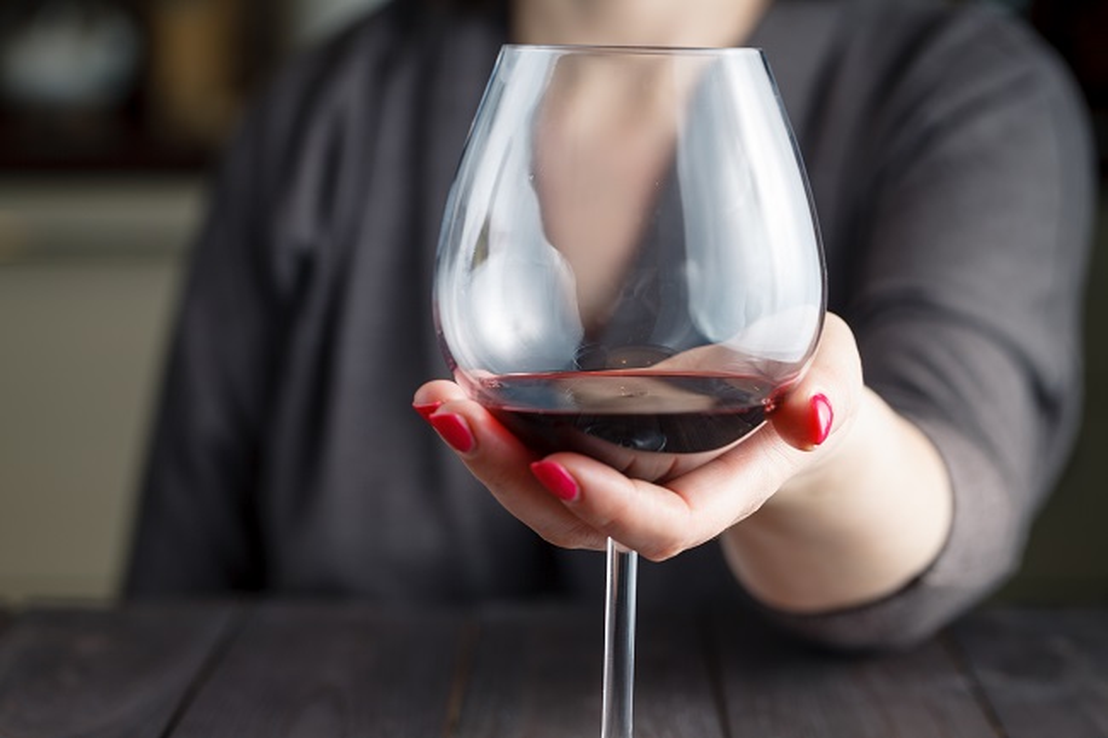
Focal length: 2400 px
* **longest side of the glass rim (m):** 0.069
* **the glass rim depth from viewpoint (m):** 0.633
